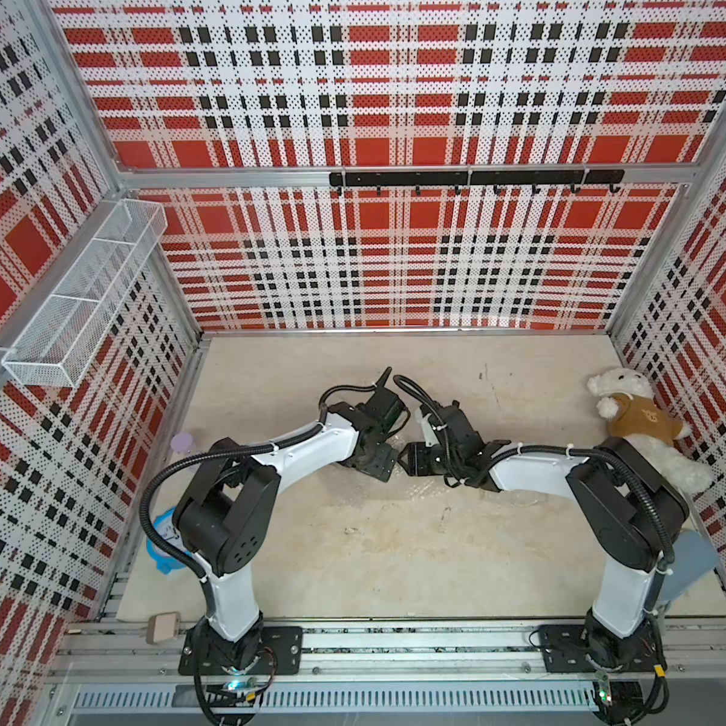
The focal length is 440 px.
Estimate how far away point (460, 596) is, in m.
0.81
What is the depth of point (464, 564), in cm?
84.8
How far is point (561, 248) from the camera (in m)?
1.08
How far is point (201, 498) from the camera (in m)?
0.50
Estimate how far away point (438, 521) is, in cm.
89.5
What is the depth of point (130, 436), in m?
0.98
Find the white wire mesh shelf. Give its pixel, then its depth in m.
(101, 273), 0.815 m
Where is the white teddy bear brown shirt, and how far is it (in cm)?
(625, 398), 98.1 cm
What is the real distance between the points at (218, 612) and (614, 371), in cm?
95.2
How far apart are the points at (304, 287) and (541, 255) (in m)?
0.61
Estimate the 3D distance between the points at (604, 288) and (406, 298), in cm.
52.5
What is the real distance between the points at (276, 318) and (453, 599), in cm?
84.4
